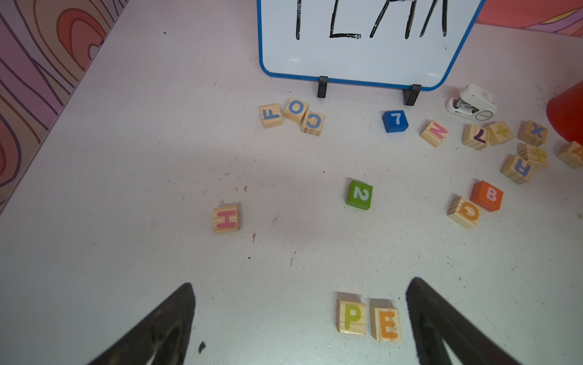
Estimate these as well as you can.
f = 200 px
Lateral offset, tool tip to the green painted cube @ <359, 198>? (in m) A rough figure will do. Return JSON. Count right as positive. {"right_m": 0.09}
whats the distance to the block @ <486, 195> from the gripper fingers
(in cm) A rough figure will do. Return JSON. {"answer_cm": 33}
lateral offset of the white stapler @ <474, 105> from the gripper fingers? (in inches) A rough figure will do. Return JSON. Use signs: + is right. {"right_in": 12}
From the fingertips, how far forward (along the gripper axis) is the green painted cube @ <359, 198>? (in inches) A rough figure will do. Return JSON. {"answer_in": 7}
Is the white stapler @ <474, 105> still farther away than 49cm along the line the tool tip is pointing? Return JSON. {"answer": false}
